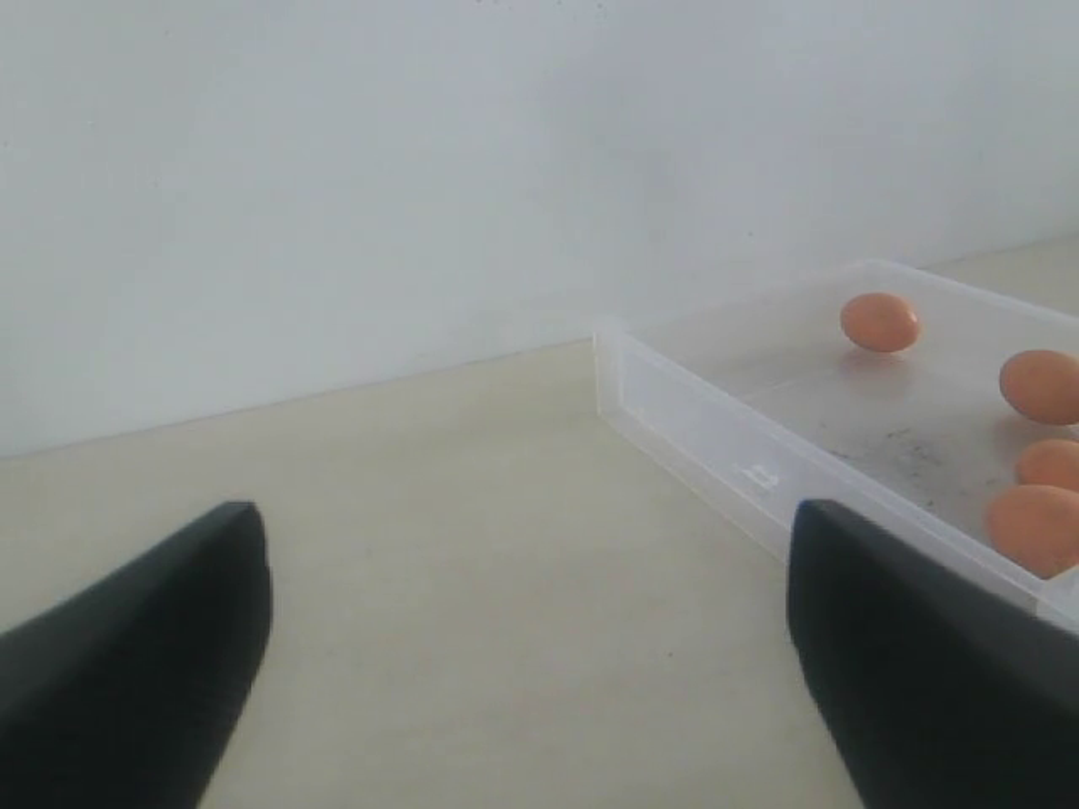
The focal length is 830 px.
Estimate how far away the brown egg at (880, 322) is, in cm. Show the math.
Actual span ≈ 4.0 cm
Edge pixels: (880, 294), (880, 351)
Span in pixels = 351 - 294 = 57 px
Distance = focal length × actual span / span in pixels = 830 × 4.0 / 57 = 58.2 cm
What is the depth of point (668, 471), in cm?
51.8
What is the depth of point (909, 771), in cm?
8.7
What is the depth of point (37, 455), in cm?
63.1
